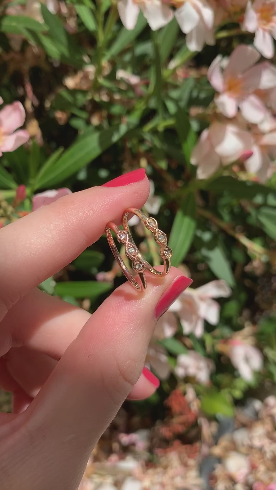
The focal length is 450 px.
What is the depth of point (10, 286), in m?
0.105
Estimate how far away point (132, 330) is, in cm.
11.1
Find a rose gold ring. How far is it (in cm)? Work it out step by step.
Position in the image: (157, 238)
Edges: (132, 208), (168, 271)
Size in pixels = sqrt((168 - 132)^2 + (271 - 208)^2) = 73 px
Physical size: about 1.9 cm
Distance from the camera = focal length * physical size / size in pixels = 450 * 1.9 / 73 = 11.7 cm
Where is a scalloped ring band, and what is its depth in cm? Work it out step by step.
Position in the image: (134, 249)
Edges: (124, 212), (146, 287)
Size in pixels = sqrt((146 - 124)^2 + (287 - 212)^2) = 78 px
Physical size: about 1.9 cm
Distance from the camera = focal length * physical size / size in pixels = 450 * 1.9 / 78 = 11.0 cm
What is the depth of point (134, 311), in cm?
11.1
